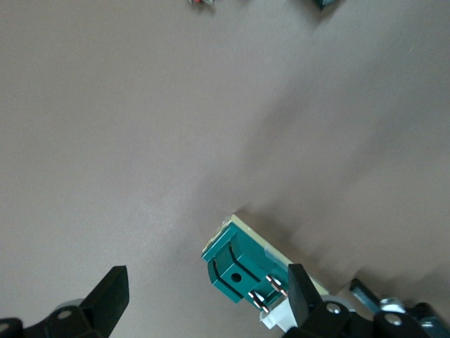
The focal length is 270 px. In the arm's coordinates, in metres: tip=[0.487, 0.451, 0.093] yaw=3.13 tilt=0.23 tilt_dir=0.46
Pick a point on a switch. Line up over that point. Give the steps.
Switch: pixel (235, 264)
Where the gripper would land: (233, 215)
Error right in the picture ≈ 0.008 m
Error up in the picture ≈ -0.026 m
Picture right, in the arm's axes = (cos(yaw), sin(yaw)) = (cos(3.13), sin(3.13)) = (-1.000, 0.012)
Picture up, in the arm's axes = (-sin(yaw), cos(yaw)) = (-0.012, -1.000)
Move = error right × picture right + error up × picture up = 0.008 × (-1.000, 0.012) + (-0.026) × (-0.012, -1.000) = (-0.008, 0.026) m
New position = tip + move = (0.487, 0.451) + (-0.008, 0.026) = (0.479, 0.477) m
Length of the move = √((-0.008)² + 0.026²) = 0.027 m
Lined up already (within 0.02 m)? 0.027 ≥ 0.02, so no
